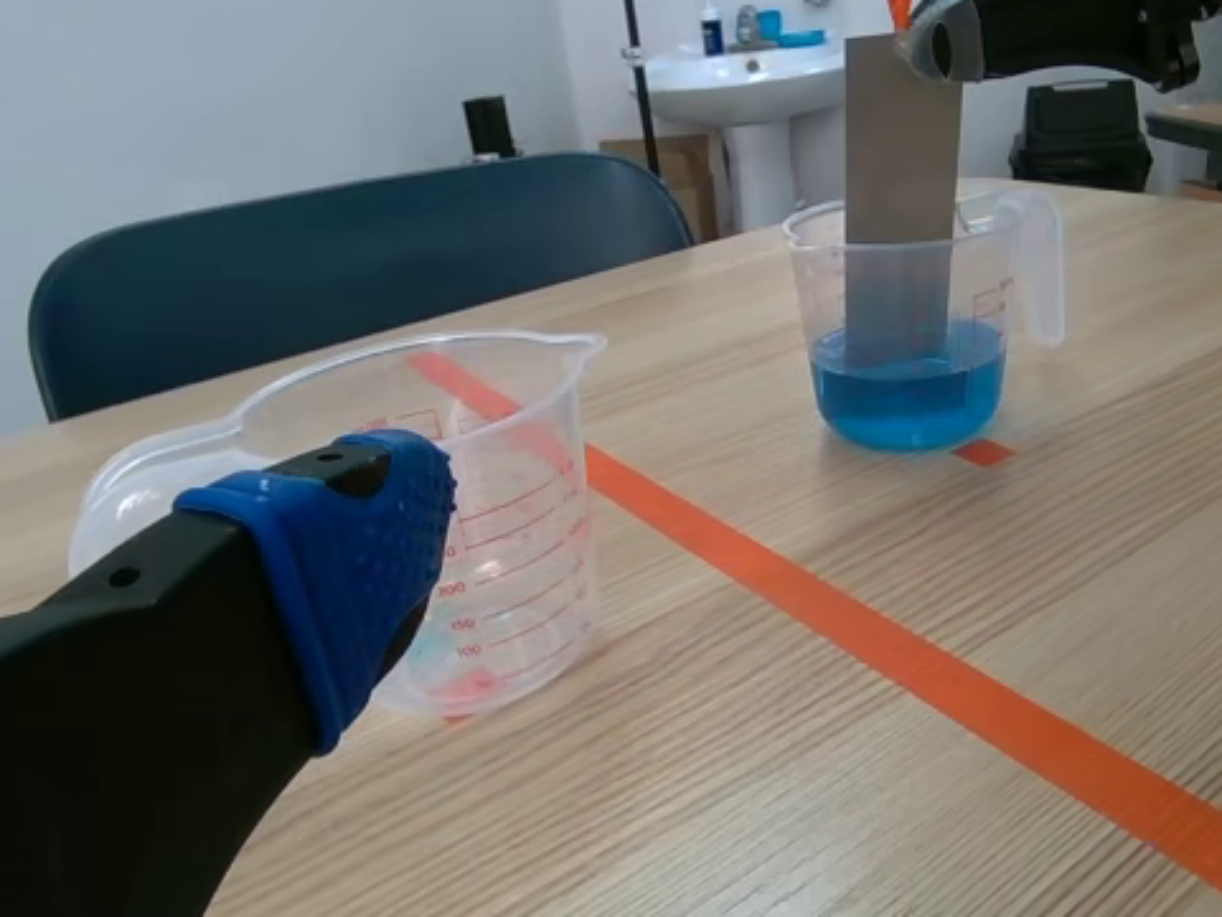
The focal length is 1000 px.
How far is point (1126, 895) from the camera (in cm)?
20.5
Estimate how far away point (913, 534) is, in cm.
34.4
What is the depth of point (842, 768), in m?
0.246
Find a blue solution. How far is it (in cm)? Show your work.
Position in the image: (933, 400)
Edge pixels: (817, 396), (1002, 379)
Size in pixels = sqrt((1002 - 817)^2 + (396 - 379)^2) = 186 px
Actual size: about 7.3 cm
Depth = focal length * actual size / size in pixels = 1000 * 7.3 / 186 = 39.2 cm
